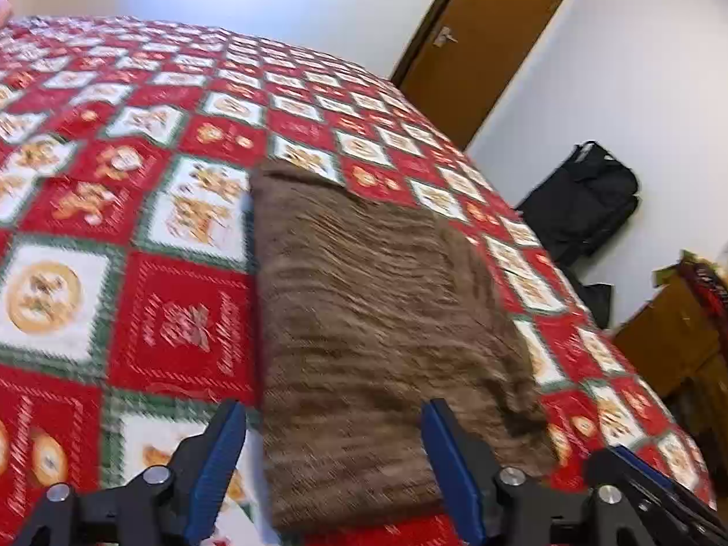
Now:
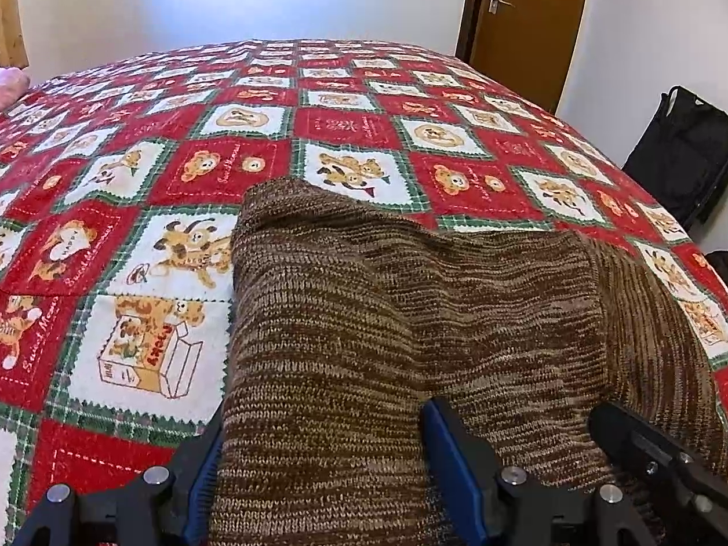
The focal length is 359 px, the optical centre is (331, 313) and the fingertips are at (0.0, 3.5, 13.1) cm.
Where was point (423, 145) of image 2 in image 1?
[350, 152]
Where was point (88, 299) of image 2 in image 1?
[153, 194]
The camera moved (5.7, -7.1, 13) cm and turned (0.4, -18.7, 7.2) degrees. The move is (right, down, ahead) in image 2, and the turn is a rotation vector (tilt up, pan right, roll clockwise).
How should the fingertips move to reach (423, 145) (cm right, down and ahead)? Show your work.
Match in image 1: (350, 152)
Lens distortion: too large to triangulate
Estimated depth ≈ 29.0 cm
Right of the camera ≈ 8.3 cm
Down from the camera ≈ -15.2 cm
From the fingertips = (right, down, depth) − fingertips = (8.3, -15.2, 29.0) − (0.0, 3.5, 13.1) = (8.3, -18.7, 15.9) cm
Is that point where the fingertips would close? no
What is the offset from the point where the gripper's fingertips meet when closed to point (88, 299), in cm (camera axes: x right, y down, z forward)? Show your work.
Match in image 1: (153, 194)
Lens distortion: large, but it mostly cancels out here
Without the rotation = (153, 194) rotated by (-0.4, 18.7, -7.2) degrees = (271, 223)
Disparity in x = 271 − 88 = 183 px
Pixels from centre = 271 − 331 = -60 px
Depth = (focal length × move right − pixels from centre × move ahead) / disparity = (359 × 5.7 − (-60) × 13) / 183 = (2046.3 − (-780)) / 183 = 2826.3 / 183 = 15.4 cm
Right of the camera ≈ -12.5 cm
Down from the camera ≈ -0.7 cm
From the fingertips = (right, down, depth) − fingertips = (-12.5, -0.7, 15.4) − (0.0, 3.5, 13.1) = (-12.5, -4.2, 2.3) cm
Is that point where the fingertips would close? no
